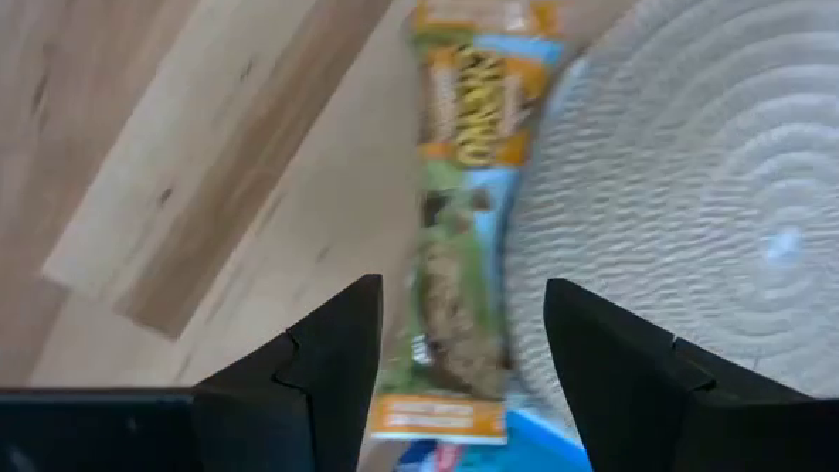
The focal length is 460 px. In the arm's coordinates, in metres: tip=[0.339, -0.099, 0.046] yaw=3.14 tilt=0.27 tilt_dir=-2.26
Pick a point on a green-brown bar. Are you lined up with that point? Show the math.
Green-brown bar: at (462, 217)
Where the gripper would land: (450, 272)
Error right in the image ≈ 0.004 m
Error up in the image ≈ 0.016 m
Image right, in the arm's axes = (cos(yaw), sin(yaw)) = (cos(3.14), sin(3.14)) = (-1.000, 0.002)
Image up, in the arm's axes = (-sin(yaw), cos(yaw)) = (-0.002, -1.000)
Move = error right × image right + error up × image up = 0.004 × (-1.000, 0.002) + 0.016 × (-0.002, -1.000) = (-0.004, -0.016) m
Goal = tip + move = (0.339, -0.099) + (-0.004, -0.016) = (0.335, -0.115) m
Length of the move = √((-0.004)² + (-0.016)²) = 0.016 m
Lined up (within 0.02 m)? 0.016 < 0.02, so yes
